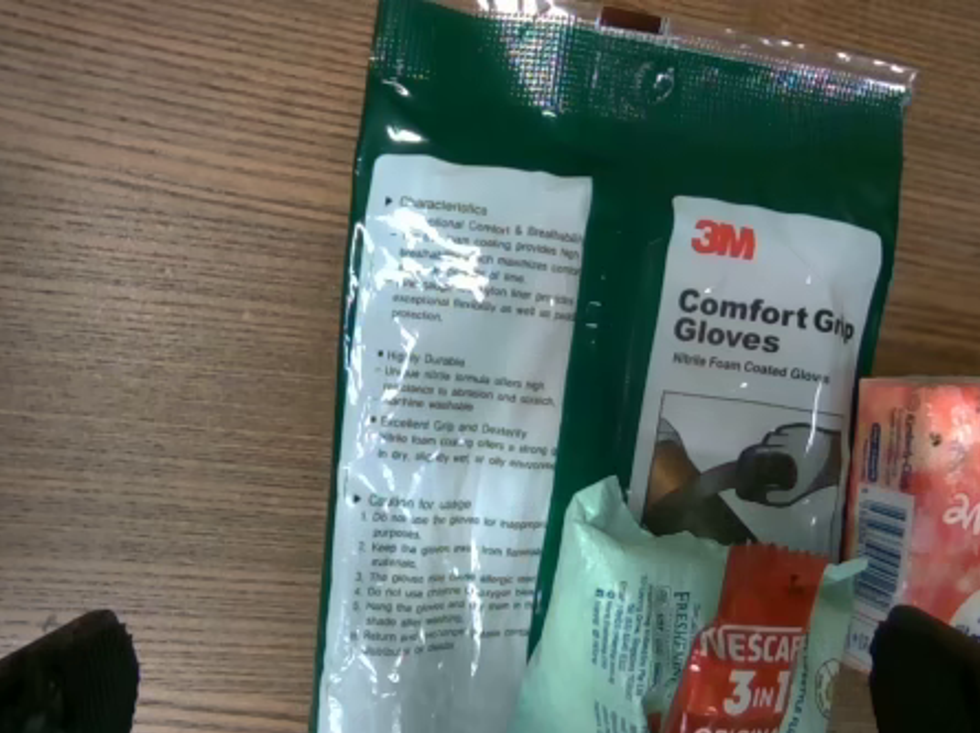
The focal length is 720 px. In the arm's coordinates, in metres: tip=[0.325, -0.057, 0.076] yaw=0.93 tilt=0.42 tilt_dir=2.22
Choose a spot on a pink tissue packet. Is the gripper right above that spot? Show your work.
Pink tissue packet: pixel (970, 443)
Going straight down, the gripper lands at: (465, 527)
Error right in the image: about 0.115 m
Error up in the image: about 0.021 m
Image right, in the arm's axes = (cos(yaw), sin(yaw)) = (cos(0.93), sin(0.93)) = (0.598, 0.802)
Image up, in the arm's axes = (-sin(yaw), cos(yaw)) = (-0.802, 0.598)
Move = error right * image right + error up * image up = 0.115 * (0.598, 0.802) + 0.021 * (-0.802, 0.598) = (0.052, 0.105) m
New position = tip + move = (0.325, -0.057) + (0.052, 0.105) = (0.377, 0.048) m
Distance to move = sqrt(0.052^2 + 0.105^2) = 0.117 m
Lined up (within 0.02 m)? 0.117 >= 0.02, so no
